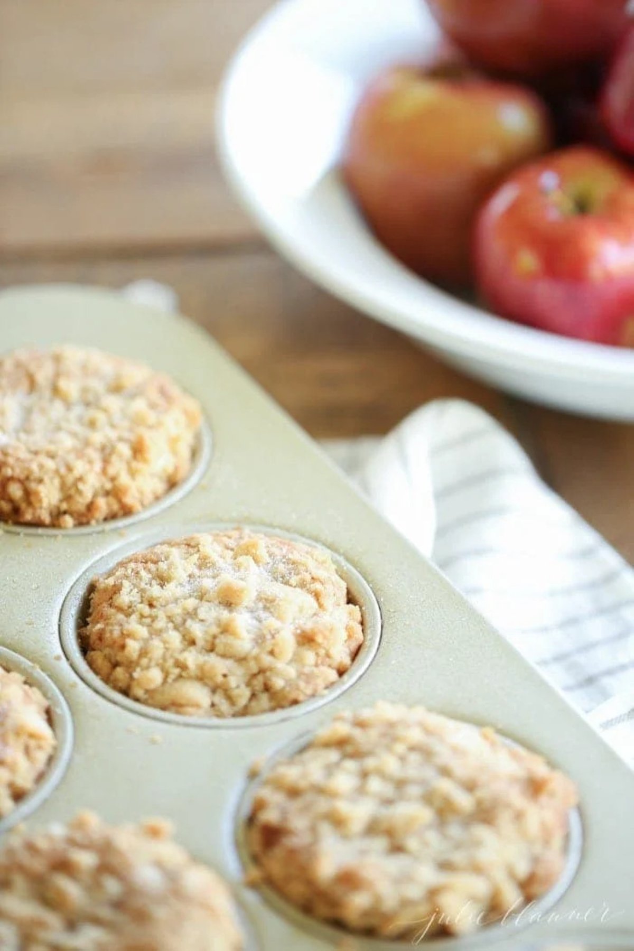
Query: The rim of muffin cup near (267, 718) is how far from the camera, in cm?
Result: 41.4cm
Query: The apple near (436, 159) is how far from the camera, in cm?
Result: 59.4cm
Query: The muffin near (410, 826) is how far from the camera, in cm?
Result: 38.1cm
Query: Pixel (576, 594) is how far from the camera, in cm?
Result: 50.4cm
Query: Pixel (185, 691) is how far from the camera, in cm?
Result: 42.2cm
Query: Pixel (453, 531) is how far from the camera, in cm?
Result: 51.9cm
